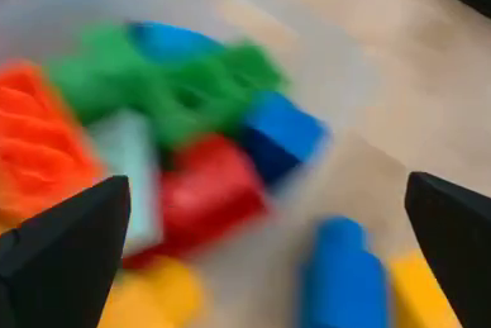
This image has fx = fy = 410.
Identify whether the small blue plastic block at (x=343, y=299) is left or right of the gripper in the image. right
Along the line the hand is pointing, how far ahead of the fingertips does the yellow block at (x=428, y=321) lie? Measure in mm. 47 mm
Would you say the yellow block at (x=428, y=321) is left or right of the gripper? right
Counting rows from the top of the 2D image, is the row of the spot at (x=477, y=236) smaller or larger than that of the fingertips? larger
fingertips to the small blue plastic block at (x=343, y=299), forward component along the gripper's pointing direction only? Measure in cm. 5 cm
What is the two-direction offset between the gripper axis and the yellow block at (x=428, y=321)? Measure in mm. right: 82 mm and down: 97 mm
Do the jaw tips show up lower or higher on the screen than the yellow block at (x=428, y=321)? higher
